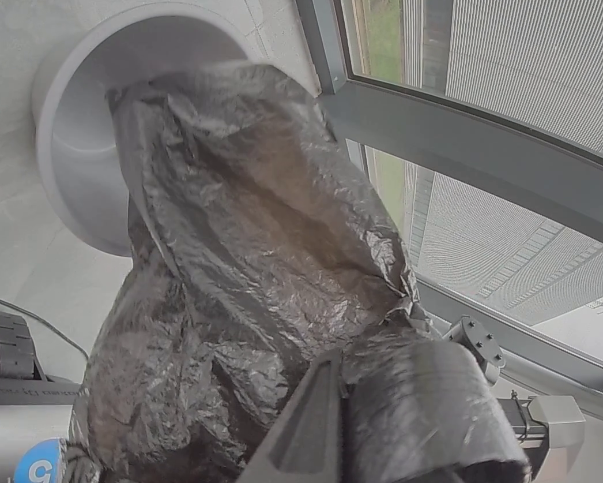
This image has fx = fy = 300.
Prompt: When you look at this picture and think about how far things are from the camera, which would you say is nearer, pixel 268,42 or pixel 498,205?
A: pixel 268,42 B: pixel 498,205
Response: A

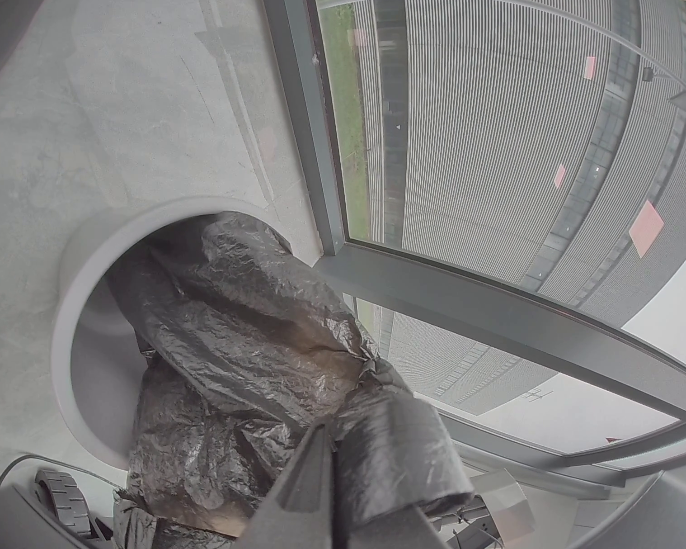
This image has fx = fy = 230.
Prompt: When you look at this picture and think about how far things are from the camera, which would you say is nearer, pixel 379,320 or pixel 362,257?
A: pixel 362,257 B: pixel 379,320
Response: A

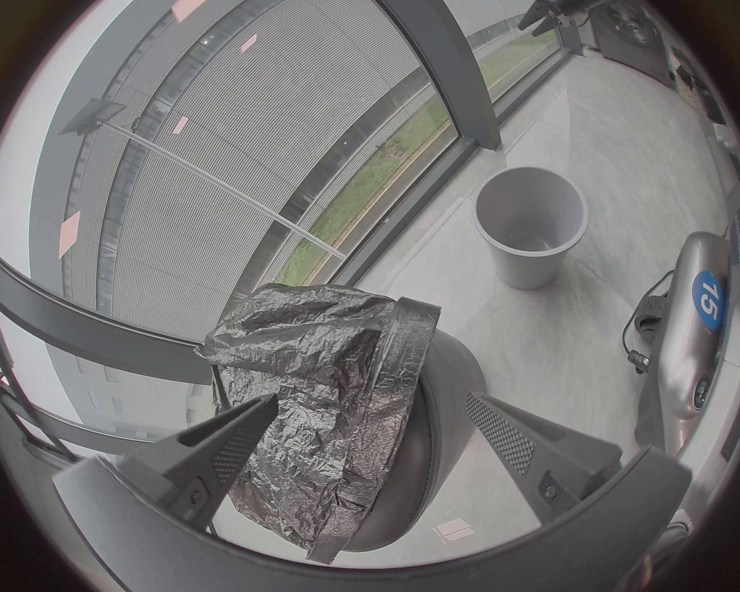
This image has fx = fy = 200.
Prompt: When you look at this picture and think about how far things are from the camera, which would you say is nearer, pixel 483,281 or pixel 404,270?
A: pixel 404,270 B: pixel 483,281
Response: B

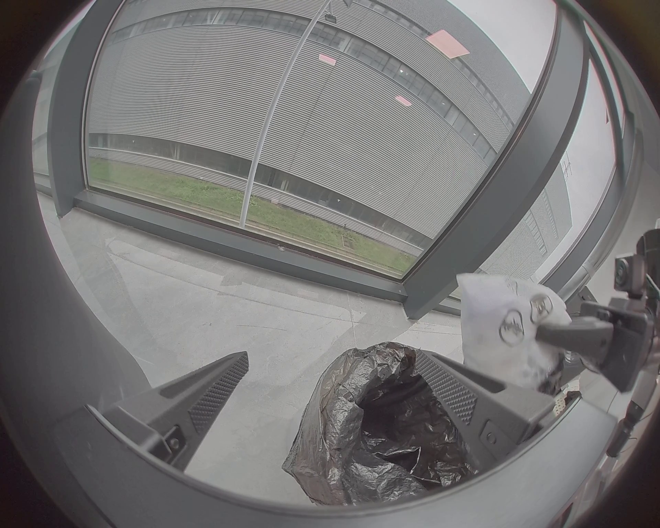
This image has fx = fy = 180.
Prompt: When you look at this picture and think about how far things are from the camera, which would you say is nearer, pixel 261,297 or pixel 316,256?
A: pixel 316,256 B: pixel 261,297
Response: B

